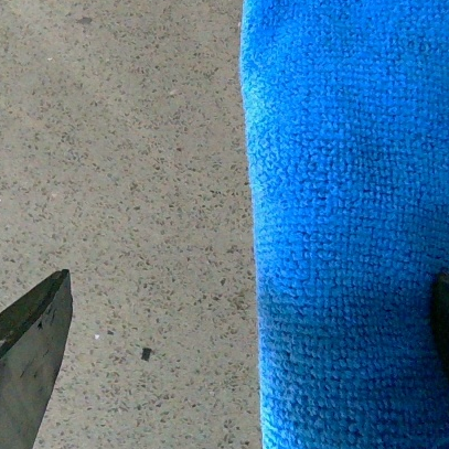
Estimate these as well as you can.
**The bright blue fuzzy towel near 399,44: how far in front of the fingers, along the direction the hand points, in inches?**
1.5 inches

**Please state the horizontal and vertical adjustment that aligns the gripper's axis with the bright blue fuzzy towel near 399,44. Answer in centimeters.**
4.1 centimeters right, 4.7 centimeters up

